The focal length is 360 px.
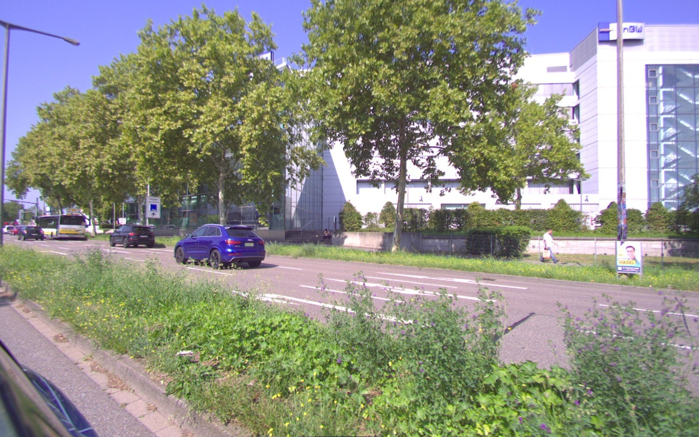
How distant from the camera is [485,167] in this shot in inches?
599

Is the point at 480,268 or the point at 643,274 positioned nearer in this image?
the point at 643,274

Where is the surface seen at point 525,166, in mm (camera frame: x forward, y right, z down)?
(14481, 7213, -1983)

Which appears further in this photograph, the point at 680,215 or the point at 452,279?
the point at 680,215

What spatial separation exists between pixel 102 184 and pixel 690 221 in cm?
5068

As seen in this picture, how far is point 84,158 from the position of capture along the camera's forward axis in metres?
33.1

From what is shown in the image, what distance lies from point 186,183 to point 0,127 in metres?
19.8

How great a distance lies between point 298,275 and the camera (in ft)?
37.5

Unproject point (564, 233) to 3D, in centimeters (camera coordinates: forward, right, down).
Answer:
(2605, 1584, 113)

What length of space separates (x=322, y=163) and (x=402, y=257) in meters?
14.2

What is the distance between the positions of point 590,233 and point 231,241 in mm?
25317

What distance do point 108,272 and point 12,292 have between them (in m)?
1.79

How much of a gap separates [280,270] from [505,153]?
32.9 feet

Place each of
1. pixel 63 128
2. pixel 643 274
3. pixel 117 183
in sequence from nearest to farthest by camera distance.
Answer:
pixel 643 274 → pixel 117 183 → pixel 63 128

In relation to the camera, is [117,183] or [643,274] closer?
[643,274]

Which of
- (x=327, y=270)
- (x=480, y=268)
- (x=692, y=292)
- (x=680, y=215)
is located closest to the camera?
(x=692, y=292)

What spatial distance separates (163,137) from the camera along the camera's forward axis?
22286mm

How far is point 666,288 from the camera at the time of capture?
30.2ft

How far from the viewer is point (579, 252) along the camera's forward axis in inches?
984

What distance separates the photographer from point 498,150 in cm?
1524

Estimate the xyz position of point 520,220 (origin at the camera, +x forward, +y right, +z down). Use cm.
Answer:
(2653, 1286, 19)

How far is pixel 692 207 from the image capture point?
23.3 metres

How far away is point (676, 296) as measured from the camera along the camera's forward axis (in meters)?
8.79
